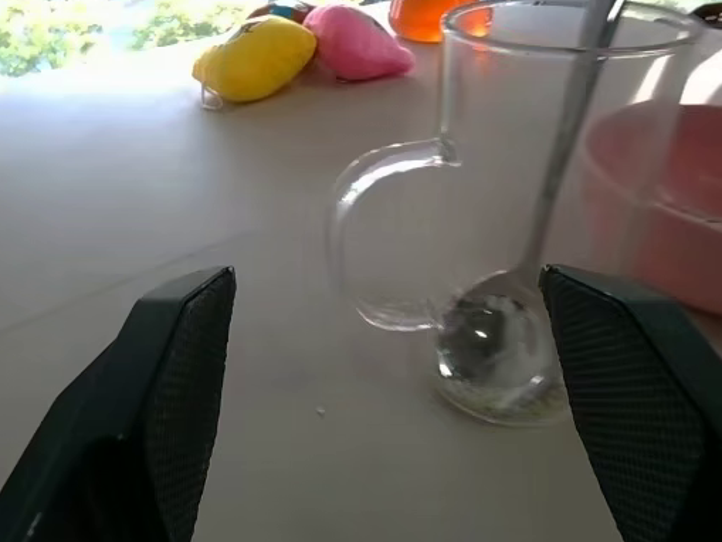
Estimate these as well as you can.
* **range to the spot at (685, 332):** 7 centimetres
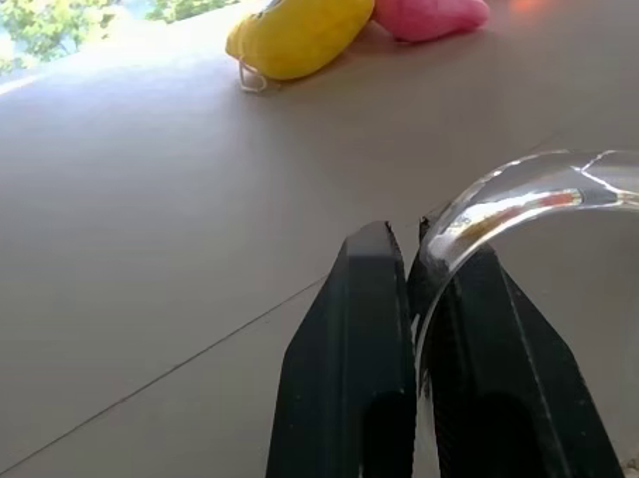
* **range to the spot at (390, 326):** 7 centimetres
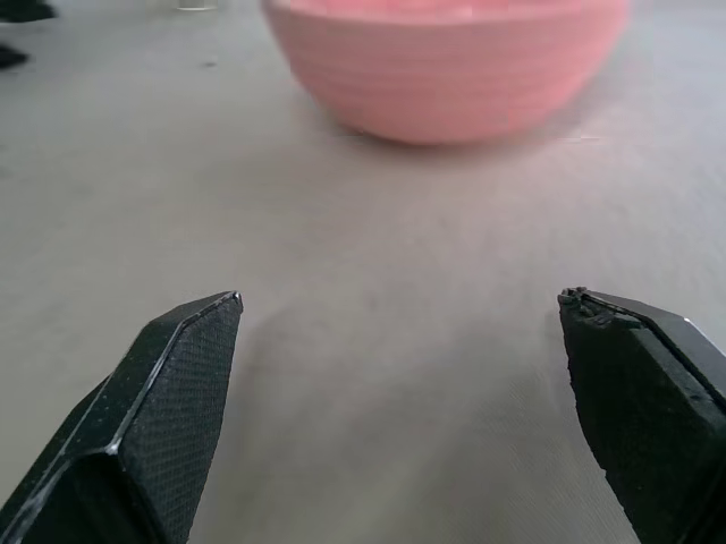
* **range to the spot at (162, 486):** 6 centimetres
